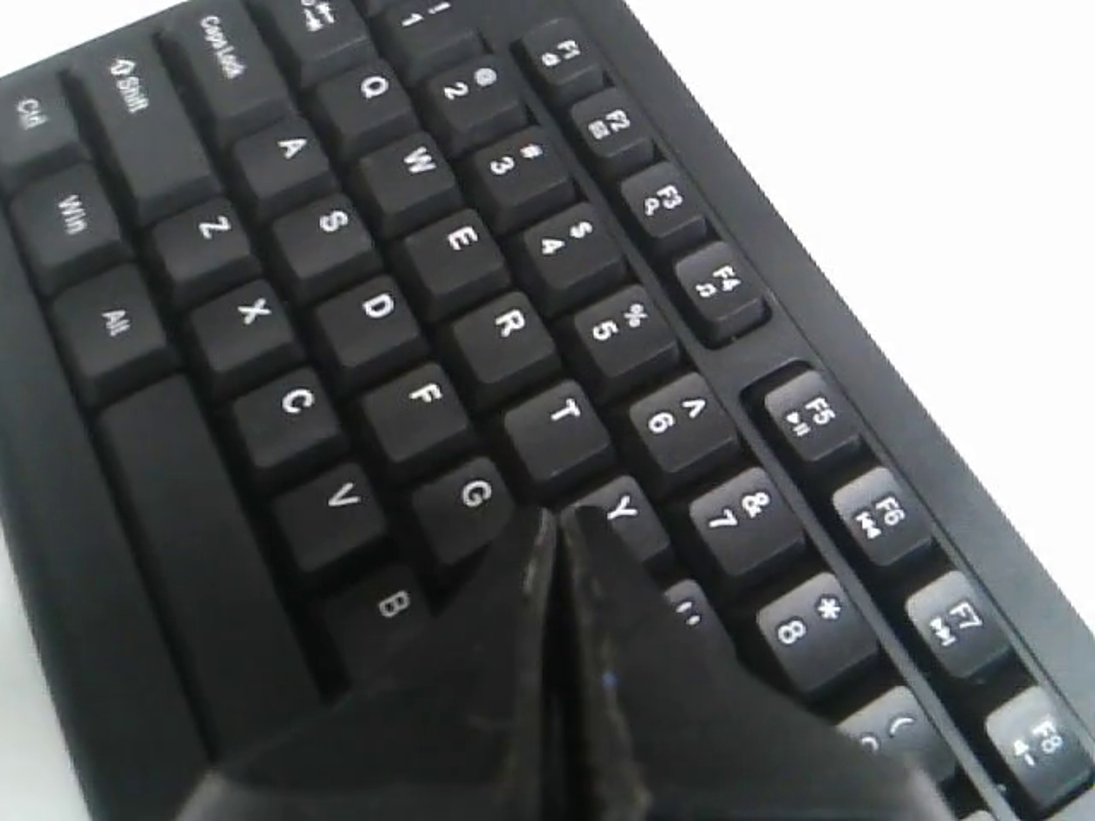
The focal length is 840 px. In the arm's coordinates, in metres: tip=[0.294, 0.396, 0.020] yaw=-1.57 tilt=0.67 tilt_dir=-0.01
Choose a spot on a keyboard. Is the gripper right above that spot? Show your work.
Keyboard: pixel (368, 327)
Going straight down, the gripper lands at: (554, 616)
Error right in the picture ≈ -0.032 m
Error up in the picture ≈ 0.047 m
Picture right, in the arm's axes = (cos(yaw), sin(yaw)) = (cos(-1.57), sin(-1.57)) = (0.001, -1.000)
Picture up, in the arm's axes = (-sin(yaw), cos(yaw)) = (1.000, 0.001)
Move = error right · picture right + error up · picture up = -0.032 · (0.001, -1.000) + 0.047 · (1.000, 0.001) = (0.047, 0.032) m
Goal = tip + move = (0.294, 0.396) + (0.047, 0.032) = (0.341, 0.428) m
Distance to move = √(0.047² + 0.032²) = 0.057 m
Lined up (within 0.02 m)? 0.057 ≥ 0.02, so no
